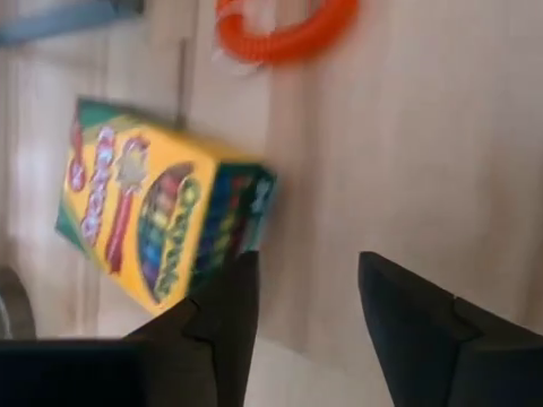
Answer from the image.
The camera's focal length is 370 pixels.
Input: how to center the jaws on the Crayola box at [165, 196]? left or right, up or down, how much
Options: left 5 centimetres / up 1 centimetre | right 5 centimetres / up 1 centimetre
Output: left 5 centimetres / up 1 centimetre
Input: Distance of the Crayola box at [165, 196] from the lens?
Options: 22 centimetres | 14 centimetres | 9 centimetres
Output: 14 centimetres
